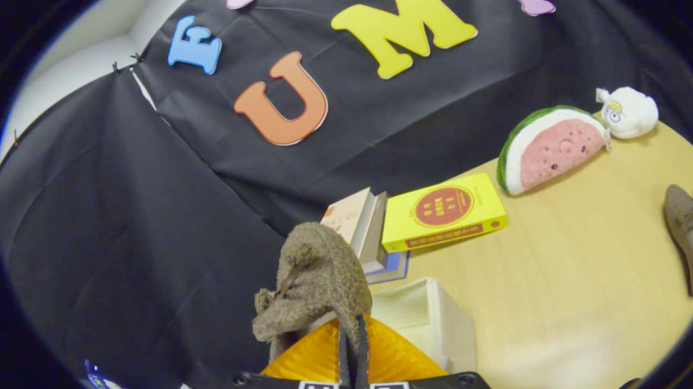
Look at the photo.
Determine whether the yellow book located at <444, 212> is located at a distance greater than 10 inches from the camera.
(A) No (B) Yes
B
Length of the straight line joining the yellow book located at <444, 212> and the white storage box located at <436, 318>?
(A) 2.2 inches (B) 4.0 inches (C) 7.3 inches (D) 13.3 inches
D
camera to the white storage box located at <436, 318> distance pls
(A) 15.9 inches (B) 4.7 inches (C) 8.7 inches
C
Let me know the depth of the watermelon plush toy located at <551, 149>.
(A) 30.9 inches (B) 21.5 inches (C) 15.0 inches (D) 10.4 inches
C
